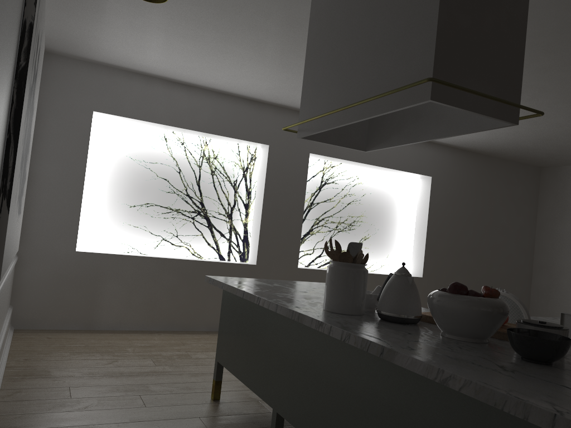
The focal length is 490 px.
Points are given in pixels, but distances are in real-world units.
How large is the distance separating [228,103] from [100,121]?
1270 millimetres

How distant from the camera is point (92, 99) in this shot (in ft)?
14.5

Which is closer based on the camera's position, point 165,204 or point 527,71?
point 527,71

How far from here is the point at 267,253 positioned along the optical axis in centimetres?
519

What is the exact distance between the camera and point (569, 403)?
1047 millimetres

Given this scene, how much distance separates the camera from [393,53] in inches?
68.6

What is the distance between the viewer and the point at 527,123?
16.0 ft

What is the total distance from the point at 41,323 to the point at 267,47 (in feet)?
9.81

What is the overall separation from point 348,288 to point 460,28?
1.04 m

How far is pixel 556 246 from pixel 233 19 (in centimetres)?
563

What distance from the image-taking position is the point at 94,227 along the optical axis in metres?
4.82

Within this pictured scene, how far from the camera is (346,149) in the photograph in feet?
18.4

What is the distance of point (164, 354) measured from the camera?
3.84 meters

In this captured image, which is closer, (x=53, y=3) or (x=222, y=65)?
(x=53, y=3)

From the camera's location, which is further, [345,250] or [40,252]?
[345,250]

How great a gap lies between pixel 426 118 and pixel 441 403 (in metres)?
1.23

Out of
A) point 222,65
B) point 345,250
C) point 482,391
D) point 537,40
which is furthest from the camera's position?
point 345,250

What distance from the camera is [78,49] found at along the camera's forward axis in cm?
411

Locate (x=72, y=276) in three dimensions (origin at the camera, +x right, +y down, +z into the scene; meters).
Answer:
(-1.88, 0.55, 4.36)

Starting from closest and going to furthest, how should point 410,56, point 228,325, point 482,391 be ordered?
1. point 482,391
2. point 410,56
3. point 228,325

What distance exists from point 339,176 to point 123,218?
2.59 meters

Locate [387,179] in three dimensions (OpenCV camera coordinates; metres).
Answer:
(1.31, -0.45, 6.38)

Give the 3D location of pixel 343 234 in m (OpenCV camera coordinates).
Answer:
(0.71, 0.25, 6.09)
